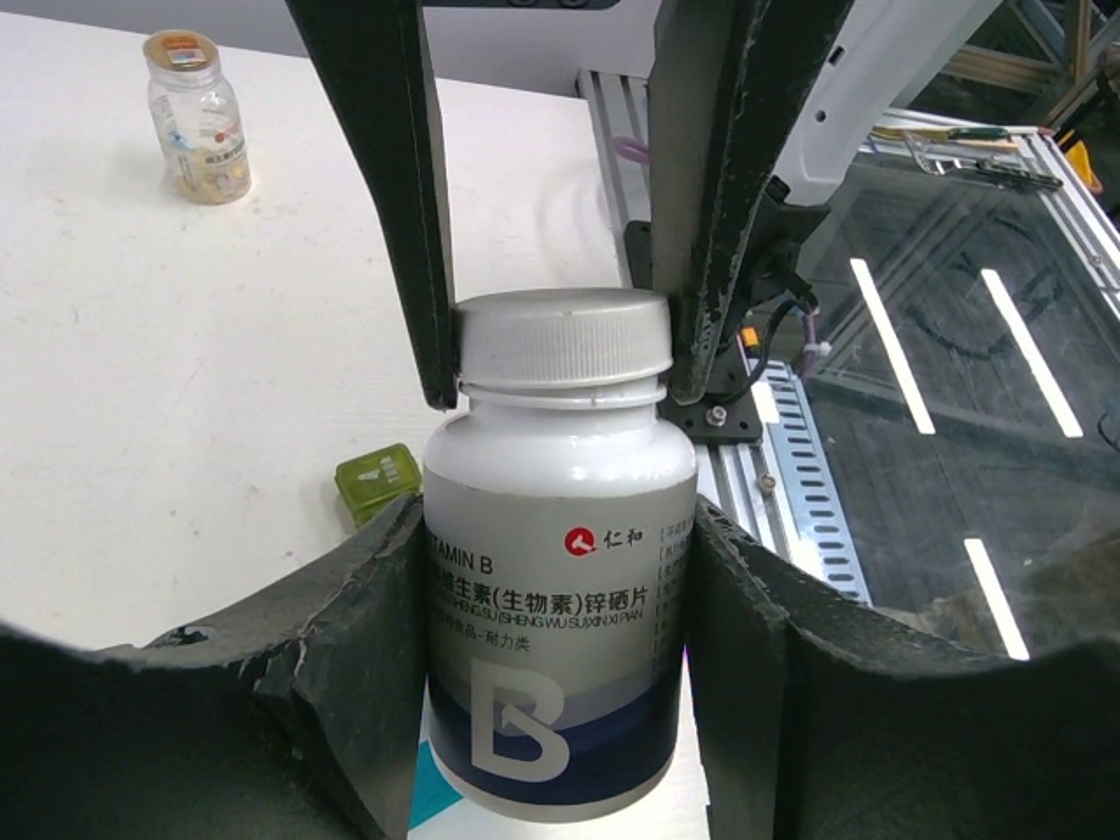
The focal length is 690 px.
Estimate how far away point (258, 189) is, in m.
0.48
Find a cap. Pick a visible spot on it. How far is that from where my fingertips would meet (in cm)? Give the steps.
Where the fingertips would meet: pixel (561, 510), depth ~ 14.9 cm
Cap: pixel (543, 336), depth ~ 10.6 cm
Forward = object depth - fingertip depth = 10.6 - 14.9 = -4.3 cm
Right of the fingertips ~ -0.3 cm
Down from the fingertips ~ -3.2 cm
Total distance = sqrt(forward**2 + right**2 + down**2) = sqrt((-4.3)**2 + (-0.3)**2 + (-3.2)**2) = 5.4 cm
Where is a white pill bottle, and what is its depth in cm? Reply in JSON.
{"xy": [557, 485], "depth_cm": 10.6}
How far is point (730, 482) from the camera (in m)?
0.44
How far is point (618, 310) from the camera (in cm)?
10.8
